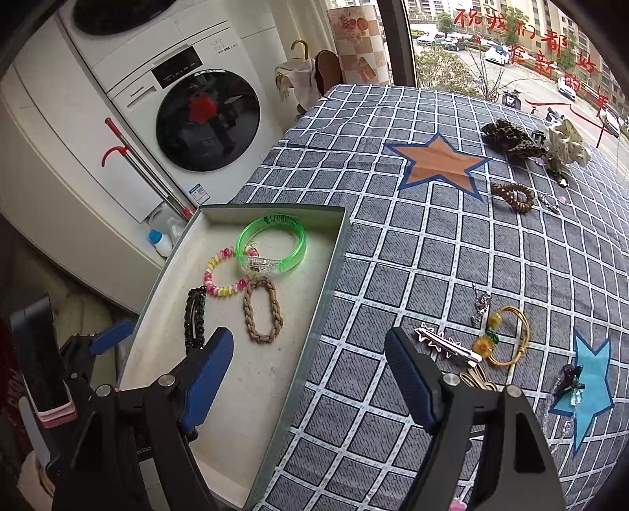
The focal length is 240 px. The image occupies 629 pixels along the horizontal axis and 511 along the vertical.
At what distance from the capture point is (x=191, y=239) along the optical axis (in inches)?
11.90

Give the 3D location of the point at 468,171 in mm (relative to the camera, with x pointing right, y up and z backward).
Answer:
(213, 129, -249)

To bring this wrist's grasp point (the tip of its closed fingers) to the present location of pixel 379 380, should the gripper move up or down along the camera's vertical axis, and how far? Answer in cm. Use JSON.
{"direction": "down", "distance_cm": 5.4}

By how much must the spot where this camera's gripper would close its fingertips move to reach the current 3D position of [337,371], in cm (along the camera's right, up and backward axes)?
(2.4, -4.9, -5.8)

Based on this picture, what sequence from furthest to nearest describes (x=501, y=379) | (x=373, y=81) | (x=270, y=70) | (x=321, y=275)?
(x=270, y=70) > (x=373, y=81) > (x=321, y=275) > (x=501, y=379)

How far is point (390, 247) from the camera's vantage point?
230 millimetres

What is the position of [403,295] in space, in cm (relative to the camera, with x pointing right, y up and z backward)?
(8.6, -2.4, -20.3)

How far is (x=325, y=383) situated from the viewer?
0.607 ft

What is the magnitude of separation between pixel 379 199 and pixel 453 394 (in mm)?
239

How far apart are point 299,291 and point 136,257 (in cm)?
84.2

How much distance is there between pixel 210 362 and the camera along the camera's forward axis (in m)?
0.09

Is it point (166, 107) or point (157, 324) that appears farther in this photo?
point (166, 107)

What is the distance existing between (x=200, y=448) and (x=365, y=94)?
0.67 m

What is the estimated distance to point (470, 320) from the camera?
17.1cm

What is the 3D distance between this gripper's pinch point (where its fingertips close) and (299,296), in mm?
100

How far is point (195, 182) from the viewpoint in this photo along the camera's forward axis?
102.5 cm

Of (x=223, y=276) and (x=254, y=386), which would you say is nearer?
(x=254, y=386)

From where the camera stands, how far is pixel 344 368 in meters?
0.19

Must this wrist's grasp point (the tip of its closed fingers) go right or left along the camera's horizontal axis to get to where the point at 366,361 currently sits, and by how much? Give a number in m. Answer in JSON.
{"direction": "right", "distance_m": 0.048}

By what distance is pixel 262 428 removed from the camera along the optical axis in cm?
17.5

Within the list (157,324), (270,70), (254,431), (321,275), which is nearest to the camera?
(254,431)

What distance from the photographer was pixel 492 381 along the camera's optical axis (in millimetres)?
139

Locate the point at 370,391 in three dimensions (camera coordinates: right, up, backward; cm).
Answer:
(5.0, -9.9, -17.2)

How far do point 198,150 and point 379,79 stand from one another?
820mm

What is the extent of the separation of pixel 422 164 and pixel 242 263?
0.851 ft

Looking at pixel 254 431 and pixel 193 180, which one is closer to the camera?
pixel 254 431

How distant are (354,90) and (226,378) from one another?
60.2cm
